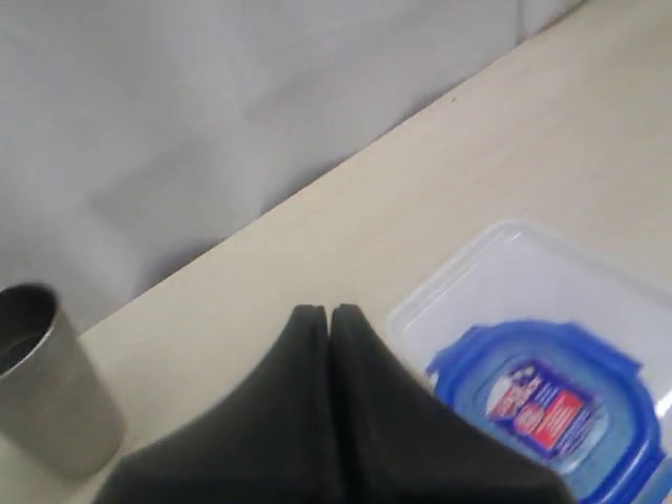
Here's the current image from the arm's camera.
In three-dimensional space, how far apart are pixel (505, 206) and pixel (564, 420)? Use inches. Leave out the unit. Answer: 14.4
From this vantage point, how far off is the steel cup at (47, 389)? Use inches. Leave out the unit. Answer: 13.9
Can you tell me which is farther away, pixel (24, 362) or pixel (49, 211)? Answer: pixel (49, 211)
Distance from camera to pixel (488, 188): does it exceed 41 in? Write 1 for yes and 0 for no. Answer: 0
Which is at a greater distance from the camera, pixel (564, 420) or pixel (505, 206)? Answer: pixel (505, 206)
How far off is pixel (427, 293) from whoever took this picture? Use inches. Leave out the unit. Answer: 19.2
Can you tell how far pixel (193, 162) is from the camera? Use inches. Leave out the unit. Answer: 21.5
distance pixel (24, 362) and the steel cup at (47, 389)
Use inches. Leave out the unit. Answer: 1.3
